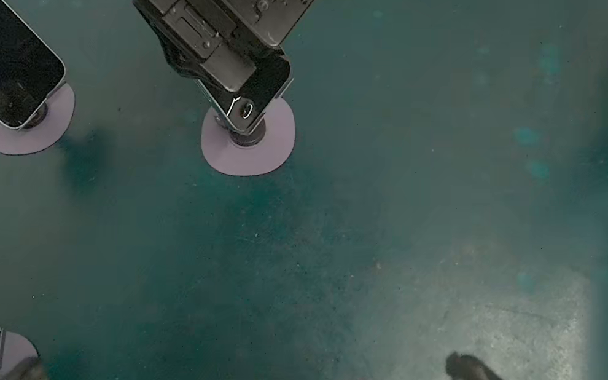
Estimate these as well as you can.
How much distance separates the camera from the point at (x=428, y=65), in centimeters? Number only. 38.7
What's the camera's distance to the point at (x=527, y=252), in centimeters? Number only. 31.8
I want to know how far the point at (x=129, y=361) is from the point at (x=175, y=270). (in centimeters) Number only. 6.4
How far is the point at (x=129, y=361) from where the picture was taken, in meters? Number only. 0.283
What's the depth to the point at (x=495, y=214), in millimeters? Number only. 329
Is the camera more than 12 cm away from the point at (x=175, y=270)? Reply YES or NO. YES
